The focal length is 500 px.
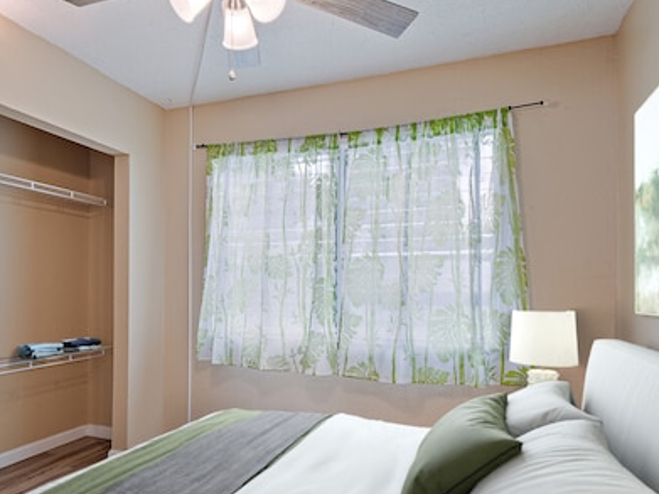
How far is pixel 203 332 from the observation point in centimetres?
370

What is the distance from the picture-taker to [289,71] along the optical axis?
11.3ft

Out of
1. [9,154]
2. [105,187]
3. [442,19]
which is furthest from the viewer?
[105,187]

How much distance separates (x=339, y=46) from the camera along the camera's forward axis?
312cm

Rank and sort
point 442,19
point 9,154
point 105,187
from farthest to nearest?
point 105,187 > point 9,154 > point 442,19

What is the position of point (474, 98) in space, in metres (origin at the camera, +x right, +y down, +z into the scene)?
(0.89, -0.91, 3.32)

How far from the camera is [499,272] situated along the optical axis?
3090mm

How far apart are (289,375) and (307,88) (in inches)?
80.7

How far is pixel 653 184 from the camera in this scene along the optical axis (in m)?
2.19

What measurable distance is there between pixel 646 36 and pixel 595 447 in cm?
208

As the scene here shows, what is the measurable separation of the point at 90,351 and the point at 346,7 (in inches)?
118

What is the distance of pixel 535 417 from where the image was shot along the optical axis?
1570 millimetres

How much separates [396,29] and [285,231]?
5.75 ft

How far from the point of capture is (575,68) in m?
3.15

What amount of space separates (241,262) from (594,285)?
2.25 meters

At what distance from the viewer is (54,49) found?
10.1ft

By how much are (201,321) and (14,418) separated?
4.92 ft

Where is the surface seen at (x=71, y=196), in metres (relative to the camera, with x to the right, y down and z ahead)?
(-1.90, -0.36, 3.62)

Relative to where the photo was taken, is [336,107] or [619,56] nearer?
[619,56]

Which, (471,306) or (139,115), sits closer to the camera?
(471,306)

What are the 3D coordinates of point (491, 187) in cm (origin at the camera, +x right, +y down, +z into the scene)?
(97, -34, 319)

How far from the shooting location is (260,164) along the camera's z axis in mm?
3698

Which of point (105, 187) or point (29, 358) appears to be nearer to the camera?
point (29, 358)
